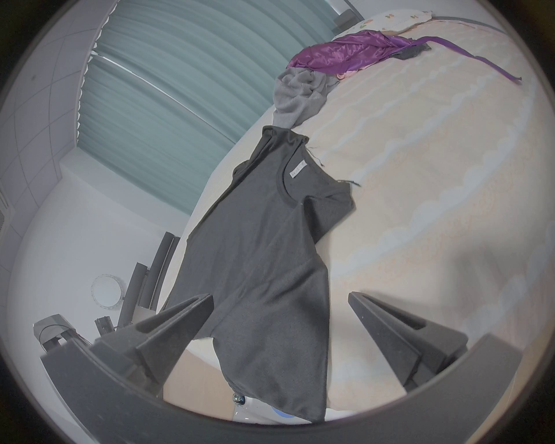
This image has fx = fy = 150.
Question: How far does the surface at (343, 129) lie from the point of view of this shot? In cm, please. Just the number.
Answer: 19.4

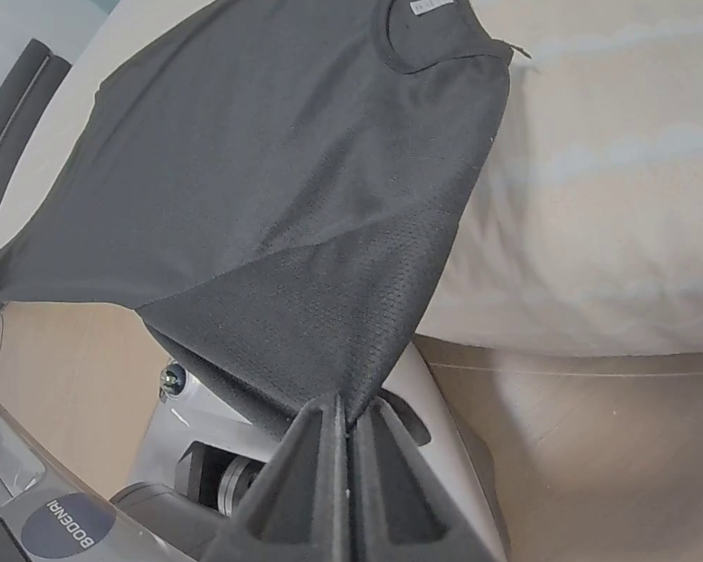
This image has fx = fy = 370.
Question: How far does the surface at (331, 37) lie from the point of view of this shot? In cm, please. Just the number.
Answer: 24.7

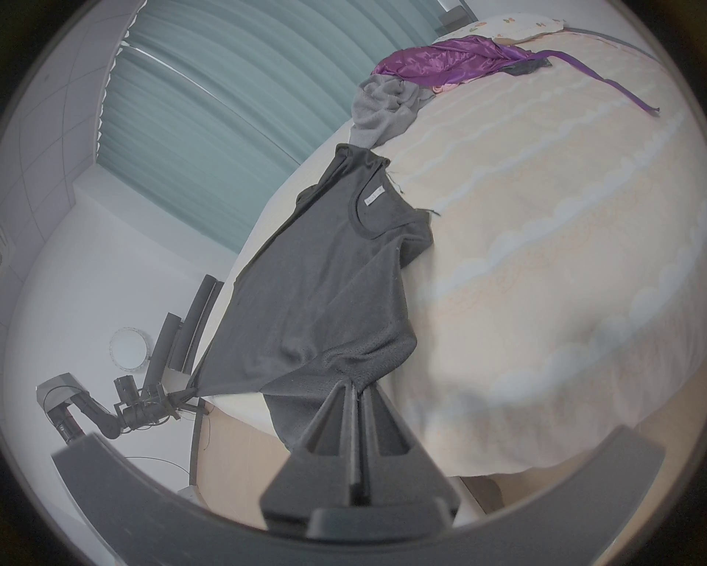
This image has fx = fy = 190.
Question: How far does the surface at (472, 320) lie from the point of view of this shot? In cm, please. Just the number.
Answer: 10.2

